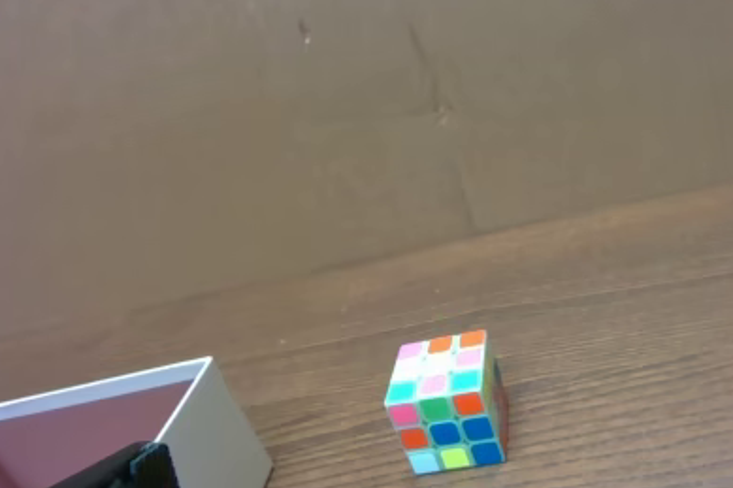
Along the gripper's pointing direction, the multicoloured puzzle cube lies ahead of the fingertips by 19.7 centimetres.
Measured left/right from the fingertips, the multicoloured puzzle cube sits 0.6 centimetres left.
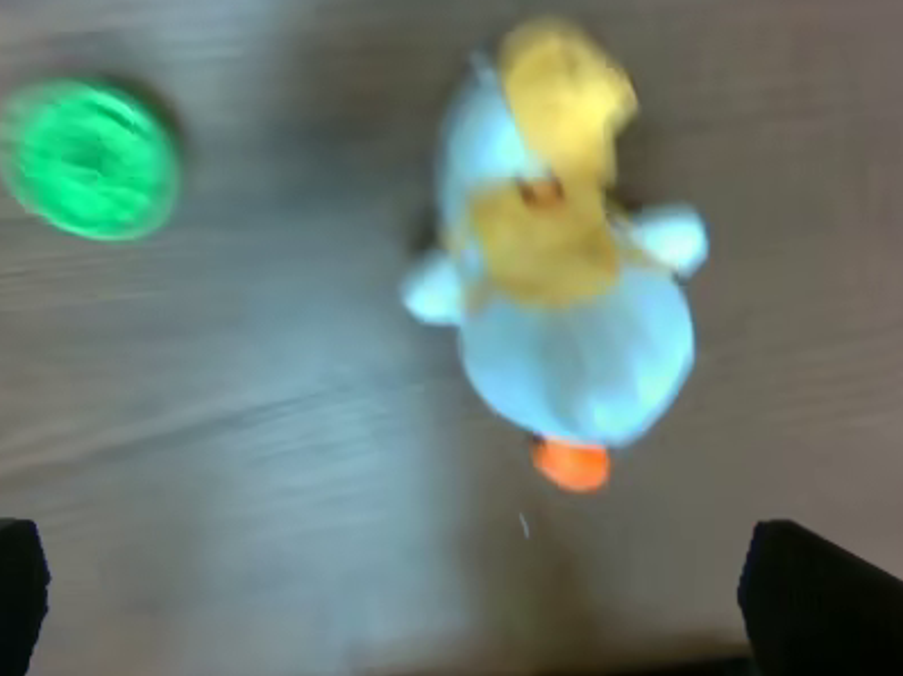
Along the gripper's pointing direction, the green disc lies ahead of the fingertips by 16.1 centimetres.
Measured left/right from the fingertips, the white toy sits 5.1 centimetres right.
